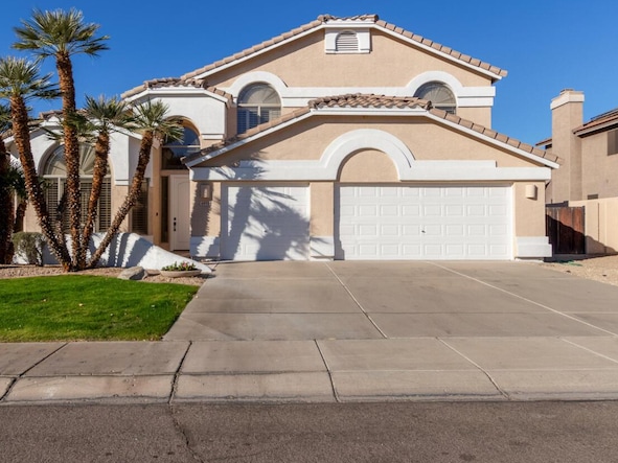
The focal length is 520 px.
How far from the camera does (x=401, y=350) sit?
21.9 feet

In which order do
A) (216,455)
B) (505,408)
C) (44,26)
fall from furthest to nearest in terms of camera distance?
(44,26) → (505,408) → (216,455)

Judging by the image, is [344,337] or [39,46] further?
[39,46]

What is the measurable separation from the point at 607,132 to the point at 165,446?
1031 inches

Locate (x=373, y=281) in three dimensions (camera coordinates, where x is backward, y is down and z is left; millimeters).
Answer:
(-12203, 1150, -1448)

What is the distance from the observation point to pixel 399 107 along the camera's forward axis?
53.5 feet

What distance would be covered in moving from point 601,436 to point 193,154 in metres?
13.2

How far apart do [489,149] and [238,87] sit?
9.35 metres

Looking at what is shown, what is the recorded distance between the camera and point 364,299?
10.1 meters

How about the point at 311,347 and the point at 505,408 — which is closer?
the point at 505,408

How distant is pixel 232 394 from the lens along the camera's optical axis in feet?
16.9

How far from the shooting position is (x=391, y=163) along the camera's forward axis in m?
16.3

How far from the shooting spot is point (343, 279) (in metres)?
12.5

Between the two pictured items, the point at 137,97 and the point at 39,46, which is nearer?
the point at 39,46

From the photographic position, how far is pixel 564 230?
21247mm

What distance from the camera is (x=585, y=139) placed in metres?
26.5

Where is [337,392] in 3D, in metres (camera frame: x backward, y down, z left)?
(-5.31, 1.62, -0.26)

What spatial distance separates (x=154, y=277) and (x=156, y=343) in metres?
5.78

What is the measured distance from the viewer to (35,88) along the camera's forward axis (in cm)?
1176

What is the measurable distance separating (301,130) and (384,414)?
12327 mm

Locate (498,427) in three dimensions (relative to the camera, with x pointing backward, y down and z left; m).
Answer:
(-4.65, 1.68, -1.60)

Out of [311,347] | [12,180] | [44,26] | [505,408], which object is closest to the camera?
[505,408]

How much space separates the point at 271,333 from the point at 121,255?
7.95 metres
